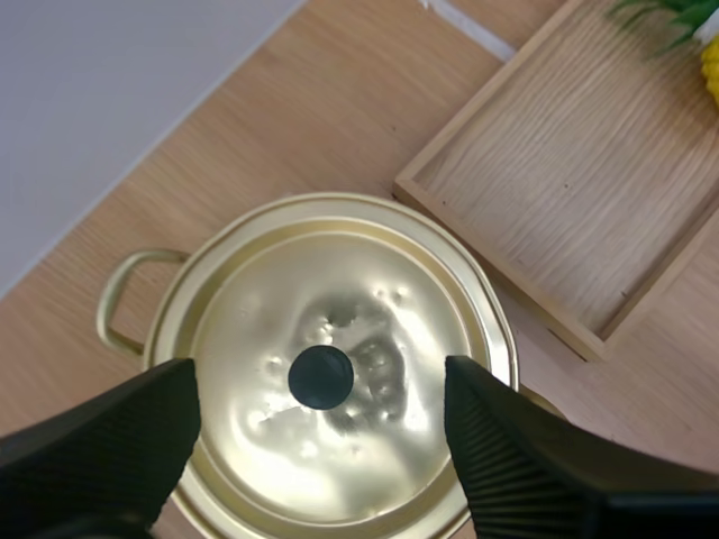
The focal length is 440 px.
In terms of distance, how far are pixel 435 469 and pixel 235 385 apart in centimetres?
11.1

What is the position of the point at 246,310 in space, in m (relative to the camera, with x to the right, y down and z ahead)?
(-0.066, 0.024, 0.239)

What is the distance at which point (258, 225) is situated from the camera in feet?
0.772

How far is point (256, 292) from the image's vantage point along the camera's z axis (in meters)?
0.240

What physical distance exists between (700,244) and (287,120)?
30.3 centimetres

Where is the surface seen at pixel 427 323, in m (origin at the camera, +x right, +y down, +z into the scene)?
(0.031, 0.030, 0.229)

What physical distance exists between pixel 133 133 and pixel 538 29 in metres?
0.336

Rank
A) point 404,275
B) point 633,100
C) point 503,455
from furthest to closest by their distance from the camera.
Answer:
1. point 633,100
2. point 404,275
3. point 503,455

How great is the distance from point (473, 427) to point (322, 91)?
0.315m

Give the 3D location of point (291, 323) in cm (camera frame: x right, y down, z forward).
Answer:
(-4.1, 3.1, 23.5)

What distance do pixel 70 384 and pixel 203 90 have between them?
24.9 cm

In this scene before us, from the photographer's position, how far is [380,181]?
327 millimetres

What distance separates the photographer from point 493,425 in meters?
0.083

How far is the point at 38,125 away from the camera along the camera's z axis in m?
0.356

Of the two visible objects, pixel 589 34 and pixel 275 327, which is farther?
pixel 589 34

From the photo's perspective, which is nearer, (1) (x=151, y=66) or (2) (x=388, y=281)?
(2) (x=388, y=281)

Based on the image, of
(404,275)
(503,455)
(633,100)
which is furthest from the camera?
(633,100)

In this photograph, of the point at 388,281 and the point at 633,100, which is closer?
the point at 388,281

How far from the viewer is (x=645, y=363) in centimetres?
28.1

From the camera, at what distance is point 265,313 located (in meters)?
0.238

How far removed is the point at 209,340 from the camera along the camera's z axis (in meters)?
0.235

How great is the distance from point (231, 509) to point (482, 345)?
150mm

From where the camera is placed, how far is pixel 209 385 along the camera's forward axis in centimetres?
23.0
